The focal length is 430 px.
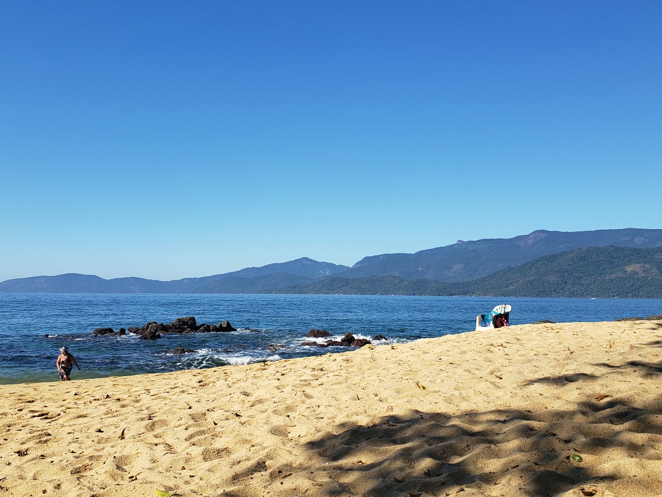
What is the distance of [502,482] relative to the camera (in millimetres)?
3623

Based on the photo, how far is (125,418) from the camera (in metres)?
6.80

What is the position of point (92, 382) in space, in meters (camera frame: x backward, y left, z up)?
(-11.64, 6.58, -3.71)

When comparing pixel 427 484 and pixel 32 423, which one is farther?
pixel 32 423

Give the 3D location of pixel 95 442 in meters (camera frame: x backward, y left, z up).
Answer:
(-5.72, 3.20, -2.63)

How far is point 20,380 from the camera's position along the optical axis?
15647 mm

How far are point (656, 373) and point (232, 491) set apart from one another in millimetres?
5914

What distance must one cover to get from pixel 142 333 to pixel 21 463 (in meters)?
29.1

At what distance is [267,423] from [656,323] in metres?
11.3

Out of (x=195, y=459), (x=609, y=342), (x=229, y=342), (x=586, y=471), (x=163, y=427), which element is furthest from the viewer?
(x=229, y=342)

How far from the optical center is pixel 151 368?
18.4 metres

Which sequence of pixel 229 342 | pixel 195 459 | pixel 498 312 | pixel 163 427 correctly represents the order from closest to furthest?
pixel 195 459
pixel 163 427
pixel 498 312
pixel 229 342

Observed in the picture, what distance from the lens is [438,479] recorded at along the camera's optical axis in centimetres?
383

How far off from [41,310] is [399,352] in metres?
74.0

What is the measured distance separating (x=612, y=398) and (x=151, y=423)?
6265 millimetres

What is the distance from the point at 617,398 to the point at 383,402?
2.89m

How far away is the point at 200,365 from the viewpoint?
63.2ft

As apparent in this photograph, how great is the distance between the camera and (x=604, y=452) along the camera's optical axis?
392 cm

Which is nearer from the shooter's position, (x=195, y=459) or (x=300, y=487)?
(x=300, y=487)

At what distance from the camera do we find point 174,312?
71.6 m

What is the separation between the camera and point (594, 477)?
3.54 metres

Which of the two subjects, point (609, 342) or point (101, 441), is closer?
point (101, 441)

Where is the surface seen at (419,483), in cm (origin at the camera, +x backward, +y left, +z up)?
(-380, -77, -206)
